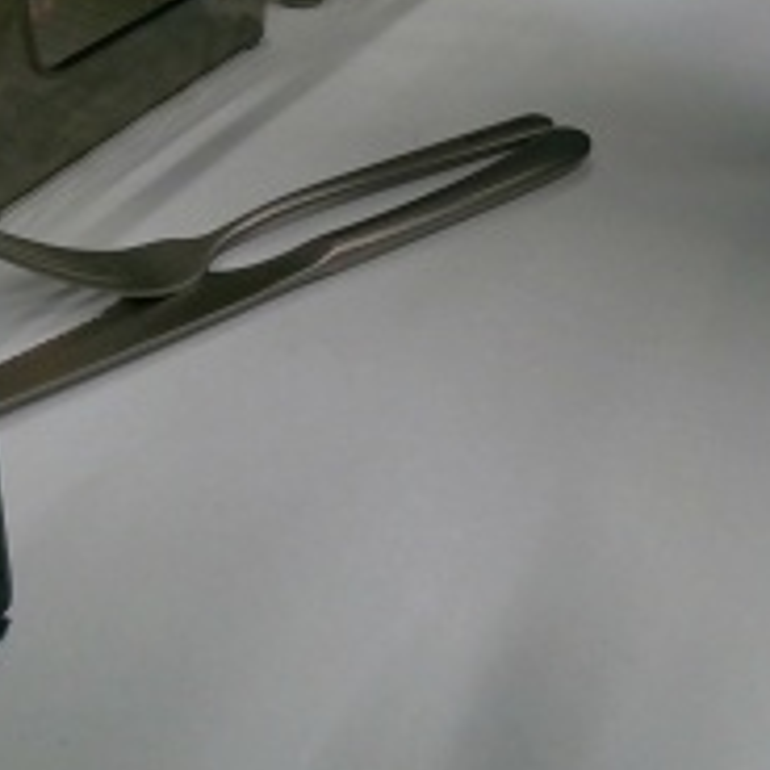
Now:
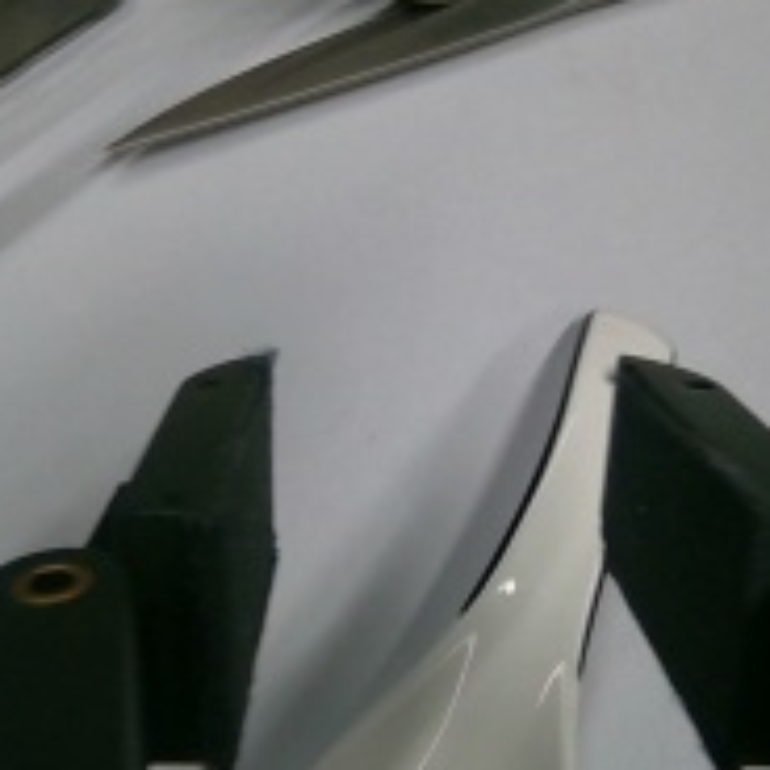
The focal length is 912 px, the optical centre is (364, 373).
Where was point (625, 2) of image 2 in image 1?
[341, 272]
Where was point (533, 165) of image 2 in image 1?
[249, 433]
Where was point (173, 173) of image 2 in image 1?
out of view
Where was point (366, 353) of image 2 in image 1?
[71, 644]
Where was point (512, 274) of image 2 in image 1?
[224, 543]
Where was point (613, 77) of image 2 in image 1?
[328, 342]
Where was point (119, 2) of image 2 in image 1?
out of view
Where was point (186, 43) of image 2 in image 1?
out of view
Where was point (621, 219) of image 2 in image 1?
[333, 475]
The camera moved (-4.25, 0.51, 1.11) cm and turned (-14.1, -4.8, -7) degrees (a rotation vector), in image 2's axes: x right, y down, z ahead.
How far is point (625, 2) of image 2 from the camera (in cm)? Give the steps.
Same point in image 1: (341, 272)
Lens distortion: small
With the camera's turn undone = (341, 272) rotated by (14.1, 4.8, 7) degrees = (446, 36)
Shift in x = 446 − 625 = -179 px
Pixels from centre = 446 − 364 = 82 px
Depth = (focal length × move right − pixels from centre × move ahead) ÷ shift = (912 × (-4.25) − 82 × 1.11) ÷ (-179) = (-3876 − 91.02) ÷ (-179) = -3967.02 ÷ (-179) = 22.2 cm
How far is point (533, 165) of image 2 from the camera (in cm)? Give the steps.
Same point in image 1: (249, 433)
Lens distortion: small
With the camera's turn undone = (249, 433) rotated by (14.1, 4.8, 7) degrees = (332, 197)
Shift in x = 332 − 533 = -201 px
Pixels from centre = 332 − 364 = -32 px
Depth = (focal length × move right − pixels from centre × move ahead) ÷ shift = (912 × (-4.25) − (-32) × 1.11) ÷ (-201) = (-3876 − (-35.52)) ÷ (-201) = -3840.48 ÷ (-201) = 19.1 cm
